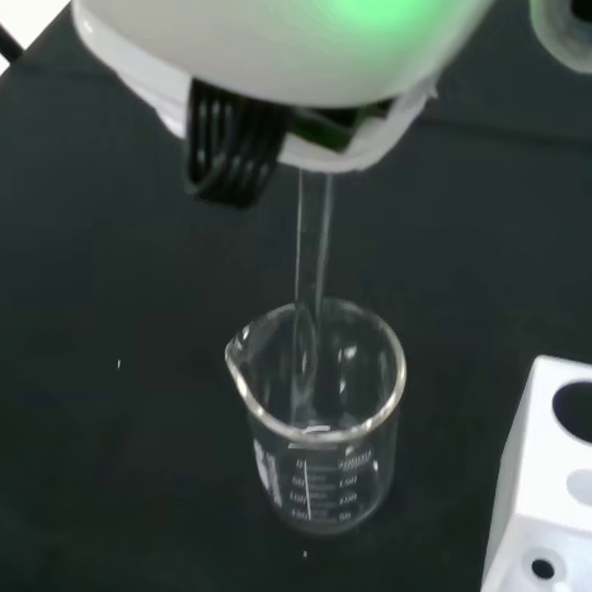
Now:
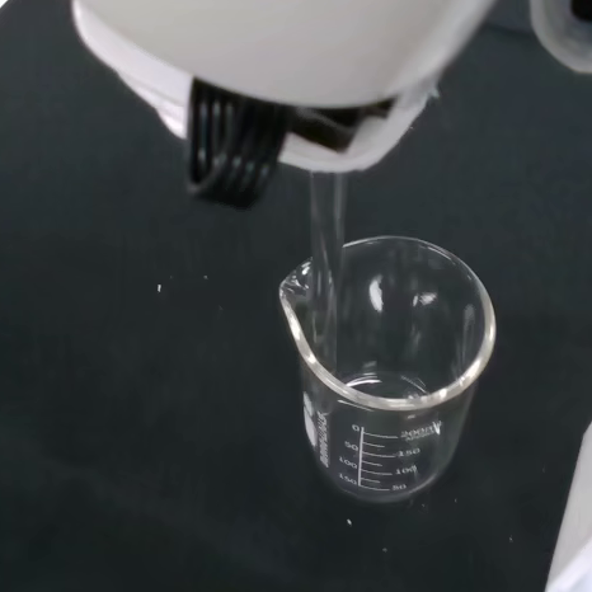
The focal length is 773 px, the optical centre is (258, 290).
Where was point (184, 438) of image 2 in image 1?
[153, 497]
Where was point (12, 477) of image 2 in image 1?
out of view
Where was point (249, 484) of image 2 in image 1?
[215, 531]
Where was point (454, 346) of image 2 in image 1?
[376, 388]
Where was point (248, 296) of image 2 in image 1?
[200, 363]
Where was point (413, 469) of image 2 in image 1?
[354, 497]
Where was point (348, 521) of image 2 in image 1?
[304, 553]
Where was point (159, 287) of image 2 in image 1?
[119, 363]
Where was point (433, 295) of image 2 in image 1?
[354, 348]
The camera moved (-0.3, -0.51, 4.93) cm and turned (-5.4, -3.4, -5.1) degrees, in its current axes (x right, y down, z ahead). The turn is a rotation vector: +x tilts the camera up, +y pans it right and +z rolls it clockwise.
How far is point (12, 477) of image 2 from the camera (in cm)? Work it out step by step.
In image 1: out of view, so can't triangulate
Depth ~ 34.9 cm
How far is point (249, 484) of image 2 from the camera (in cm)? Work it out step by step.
In image 1: (215, 531)
Lens distortion: small
With the camera's turn undone = (215, 531) rotated by (5.4, 3.4, 5.1) degrees = (244, 450)
Parallax in y = 450 - 484 = -34 px
Pixels from centre = 450 - 290 = 160 px
Depth = (focal length * move down - pixels from centre * move ahead) / parallax = (773 * (-0.51) - 160 * 4.93) / (-34) = (-394.23 - 788.8) / (-34) = -1183.03 / (-34) = 34.8 cm
